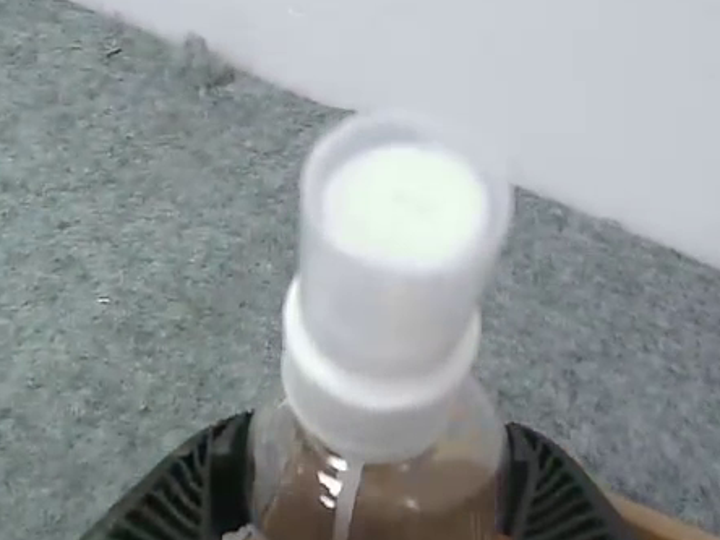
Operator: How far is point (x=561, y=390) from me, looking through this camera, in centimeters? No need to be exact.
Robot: ~23 centimeters.
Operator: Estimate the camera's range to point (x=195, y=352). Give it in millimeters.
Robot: ~240 millimeters.
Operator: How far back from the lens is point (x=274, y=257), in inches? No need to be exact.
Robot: ~11 inches.
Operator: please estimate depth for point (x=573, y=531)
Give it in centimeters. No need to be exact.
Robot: ~10 centimeters.
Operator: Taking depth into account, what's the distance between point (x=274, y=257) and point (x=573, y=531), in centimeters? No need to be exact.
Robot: ~19 centimeters.
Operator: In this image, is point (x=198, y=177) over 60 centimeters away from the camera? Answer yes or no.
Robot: No.
